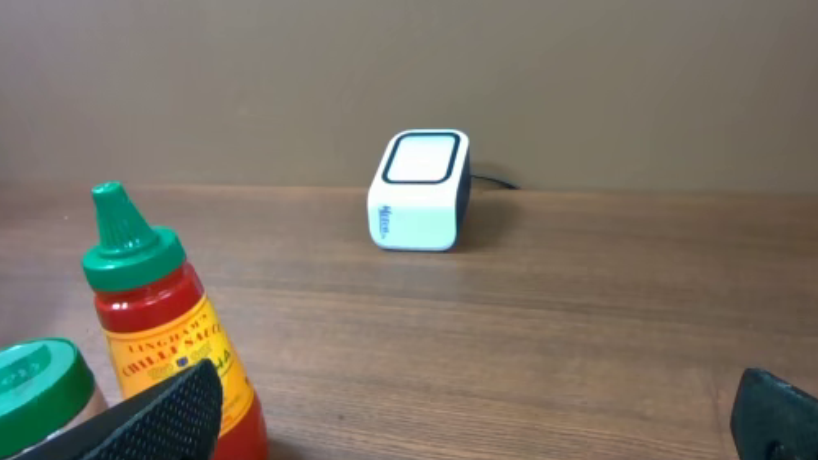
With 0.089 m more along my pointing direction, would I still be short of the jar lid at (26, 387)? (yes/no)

Yes

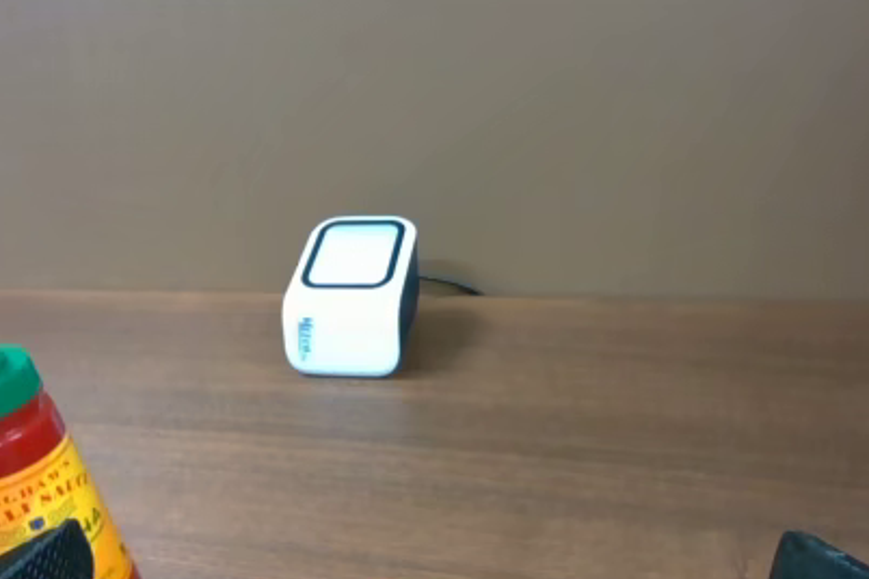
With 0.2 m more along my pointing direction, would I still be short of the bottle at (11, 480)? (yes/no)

No

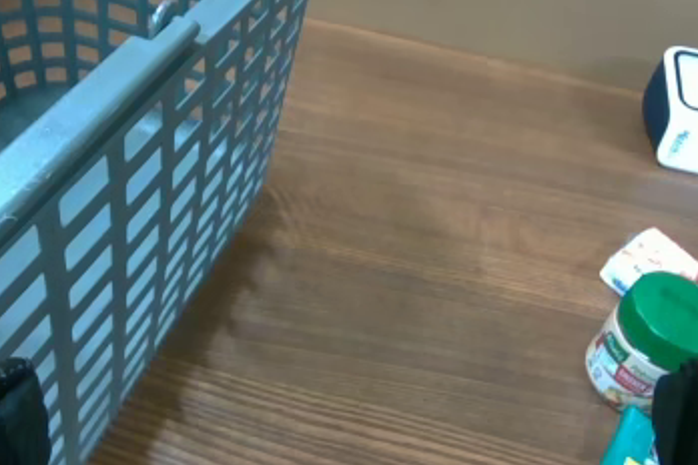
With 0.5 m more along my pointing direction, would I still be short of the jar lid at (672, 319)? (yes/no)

No

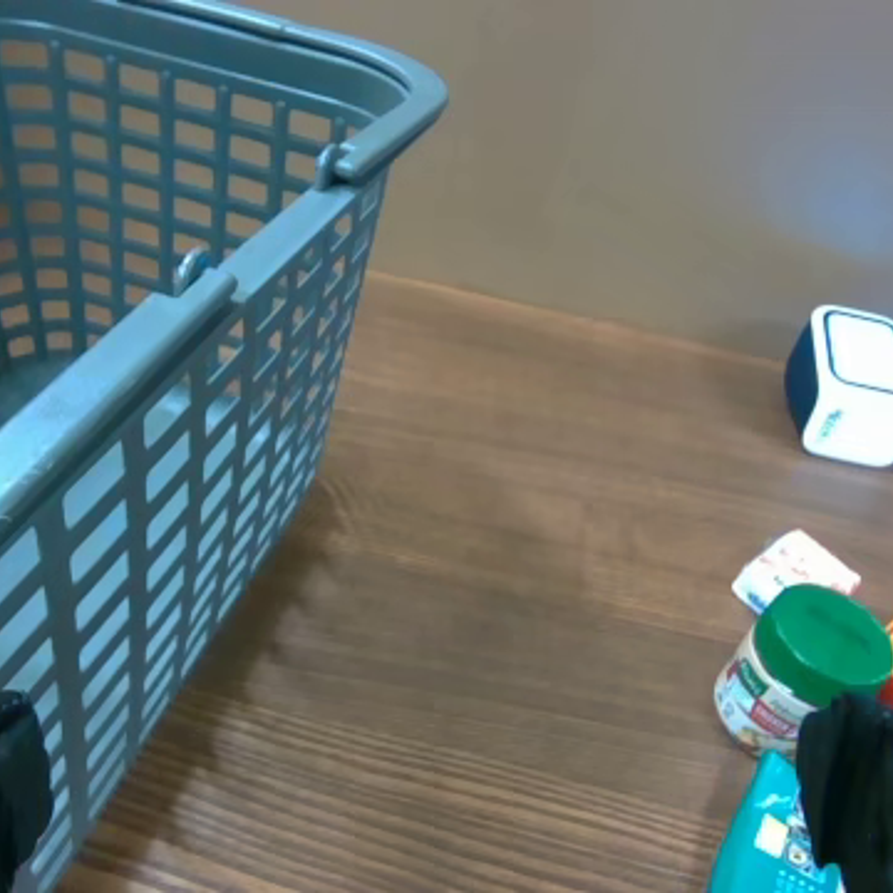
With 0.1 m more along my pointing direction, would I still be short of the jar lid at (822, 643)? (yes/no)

Yes

